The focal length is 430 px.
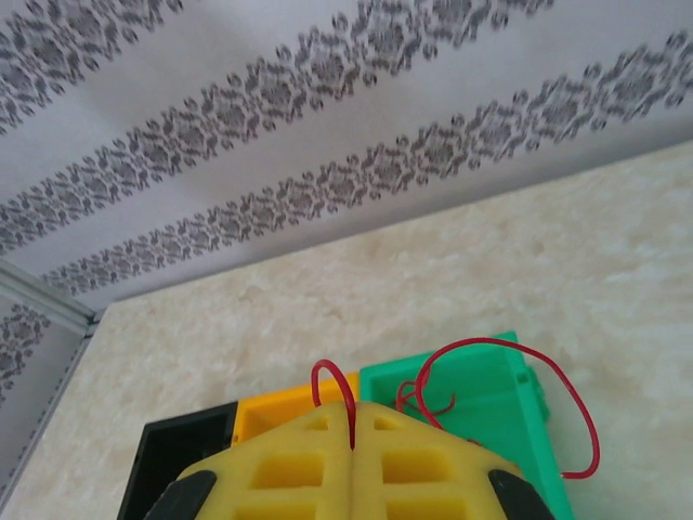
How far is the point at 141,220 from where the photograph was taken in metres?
0.600

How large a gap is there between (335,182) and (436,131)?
0.132 m

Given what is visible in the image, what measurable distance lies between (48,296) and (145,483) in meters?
0.550

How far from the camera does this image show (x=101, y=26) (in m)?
0.386

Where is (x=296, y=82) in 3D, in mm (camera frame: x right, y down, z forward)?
(-49, -175, 409)

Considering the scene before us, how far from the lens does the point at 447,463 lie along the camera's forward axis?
0.068 m

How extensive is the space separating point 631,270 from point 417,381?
20.6cm

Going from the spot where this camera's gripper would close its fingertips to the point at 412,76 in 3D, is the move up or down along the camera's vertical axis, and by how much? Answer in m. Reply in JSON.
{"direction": "up", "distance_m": 0.208}

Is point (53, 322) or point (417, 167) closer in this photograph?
point (417, 167)

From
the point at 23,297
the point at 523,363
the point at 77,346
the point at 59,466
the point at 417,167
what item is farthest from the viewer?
the point at 77,346

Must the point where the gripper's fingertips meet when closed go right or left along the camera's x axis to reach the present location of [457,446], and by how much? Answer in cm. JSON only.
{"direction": "right", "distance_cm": 1.8}

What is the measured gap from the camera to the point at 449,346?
1.005ft

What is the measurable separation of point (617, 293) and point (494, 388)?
0.428 ft

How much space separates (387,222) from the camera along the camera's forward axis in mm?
542

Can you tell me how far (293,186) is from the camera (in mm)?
515

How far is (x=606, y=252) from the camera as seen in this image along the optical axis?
1.214ft

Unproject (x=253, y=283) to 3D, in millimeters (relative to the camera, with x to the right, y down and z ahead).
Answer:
(-131, 26, 602)

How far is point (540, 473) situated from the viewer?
234mm

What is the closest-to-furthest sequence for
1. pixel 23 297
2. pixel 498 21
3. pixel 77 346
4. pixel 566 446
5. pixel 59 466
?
pixel 566 446, pixel 498 21, pixel 59 466, pixel 23 297, pixel 77 346

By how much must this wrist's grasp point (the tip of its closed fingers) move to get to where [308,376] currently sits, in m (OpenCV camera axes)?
(-0.042, 0.084, 0.363)

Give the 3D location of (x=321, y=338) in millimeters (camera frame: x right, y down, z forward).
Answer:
(-29, 83, 479)

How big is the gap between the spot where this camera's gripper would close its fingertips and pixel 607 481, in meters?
0.276

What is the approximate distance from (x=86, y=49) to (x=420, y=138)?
1.107ft

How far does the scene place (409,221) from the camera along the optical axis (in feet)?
1.690

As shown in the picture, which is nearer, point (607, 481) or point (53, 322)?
point (607, 481)

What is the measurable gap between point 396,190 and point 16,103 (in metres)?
0.432
